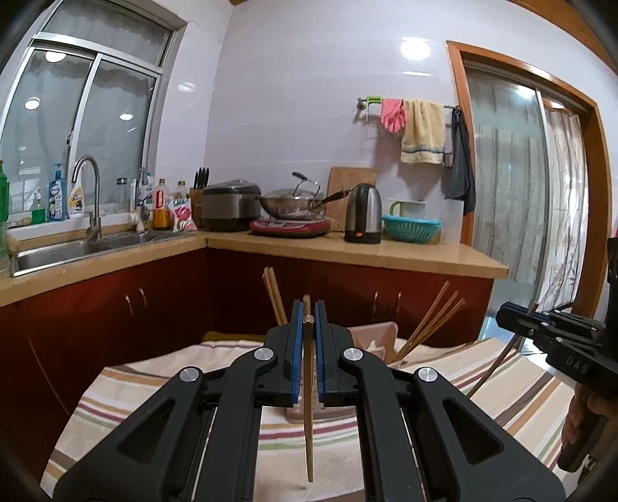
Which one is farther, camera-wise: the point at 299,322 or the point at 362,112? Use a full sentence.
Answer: Of the point at 299,322 and the point at 362,112, the one with the larger depth is the point at 362,112.
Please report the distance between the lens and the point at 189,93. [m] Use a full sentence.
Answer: The point at 189,93 appears at a camera distance of 1.236 m.
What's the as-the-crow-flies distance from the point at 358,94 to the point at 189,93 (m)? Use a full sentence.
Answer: The distance of the point at 358,94 from the point at 189,93 is about 1.137 m.
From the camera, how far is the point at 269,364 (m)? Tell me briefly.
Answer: The depth of the point at 269,364 is 0.072 m.
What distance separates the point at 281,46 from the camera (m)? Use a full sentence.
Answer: The camera is separated from the point at 281,46 by 1.219 m.
